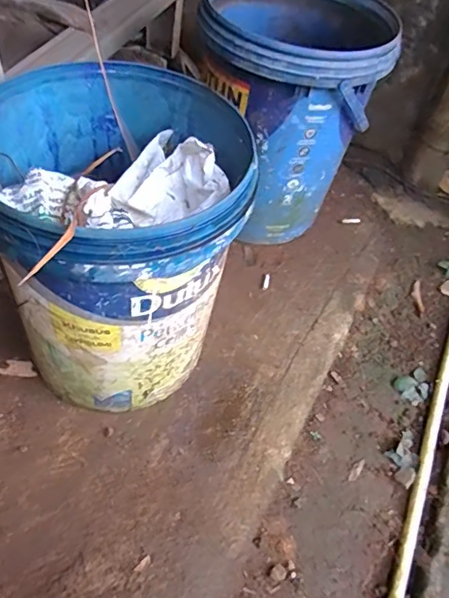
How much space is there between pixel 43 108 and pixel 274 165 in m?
0.379

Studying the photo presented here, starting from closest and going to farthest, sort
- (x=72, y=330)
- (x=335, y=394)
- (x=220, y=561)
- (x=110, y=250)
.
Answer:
(x=110, y=250), (x=72, y=330), (x=220, y=561), (x=335, y=394)

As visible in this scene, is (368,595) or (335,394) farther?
(335,394)

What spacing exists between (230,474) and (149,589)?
17.2 cm

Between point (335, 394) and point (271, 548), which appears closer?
point (271, 548)

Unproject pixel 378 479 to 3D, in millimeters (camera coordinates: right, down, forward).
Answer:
(221, 260, 730)

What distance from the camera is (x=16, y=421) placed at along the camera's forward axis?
688 mm

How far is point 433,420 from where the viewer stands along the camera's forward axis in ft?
2.634

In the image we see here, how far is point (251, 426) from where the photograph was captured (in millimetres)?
729

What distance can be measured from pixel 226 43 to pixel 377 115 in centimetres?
58.7

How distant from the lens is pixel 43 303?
1.723 ft

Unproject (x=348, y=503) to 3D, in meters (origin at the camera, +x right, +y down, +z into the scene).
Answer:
(0.171, 0.284, 0.703)

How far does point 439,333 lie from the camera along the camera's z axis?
933mm

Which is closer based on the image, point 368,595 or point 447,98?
point 368,595

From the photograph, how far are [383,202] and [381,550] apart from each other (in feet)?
2.441

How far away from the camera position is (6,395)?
2.327 ft

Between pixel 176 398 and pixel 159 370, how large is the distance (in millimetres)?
105

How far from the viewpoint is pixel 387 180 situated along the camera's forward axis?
1.183 meters

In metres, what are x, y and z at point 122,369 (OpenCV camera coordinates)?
(-0.128, 0.088, 0.617)

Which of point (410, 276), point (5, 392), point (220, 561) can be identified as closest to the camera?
point (220, 561)

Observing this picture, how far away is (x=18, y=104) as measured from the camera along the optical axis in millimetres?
580

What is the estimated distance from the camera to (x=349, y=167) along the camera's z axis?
119.6cm

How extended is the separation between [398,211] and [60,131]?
773mm
